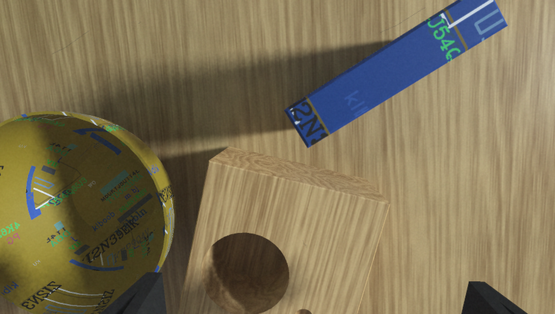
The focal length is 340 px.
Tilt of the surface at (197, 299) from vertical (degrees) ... 90
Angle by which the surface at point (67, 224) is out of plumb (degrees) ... 47
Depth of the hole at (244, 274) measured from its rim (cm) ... 3
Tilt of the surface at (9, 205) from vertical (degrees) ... 24
